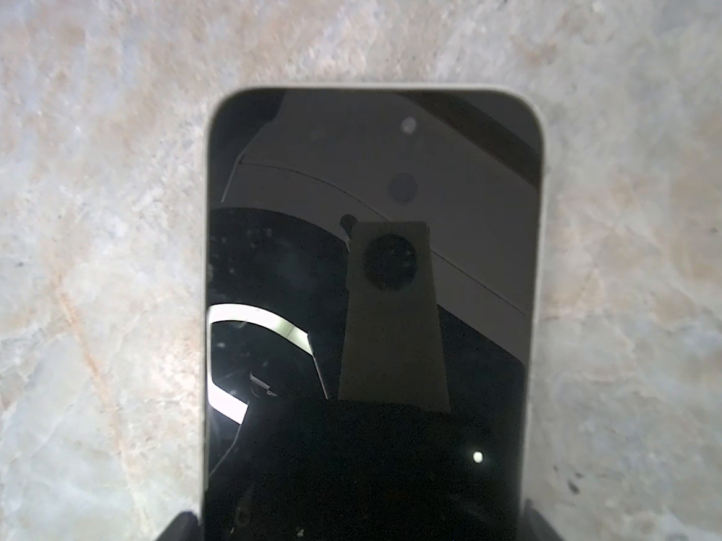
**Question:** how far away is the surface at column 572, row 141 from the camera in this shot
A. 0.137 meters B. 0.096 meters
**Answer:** B. 0.096 meters

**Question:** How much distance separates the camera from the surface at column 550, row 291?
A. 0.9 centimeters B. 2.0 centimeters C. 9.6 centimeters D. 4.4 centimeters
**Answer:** C. 9.6 centimeters

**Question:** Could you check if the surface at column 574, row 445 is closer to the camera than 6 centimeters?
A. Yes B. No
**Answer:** B. No

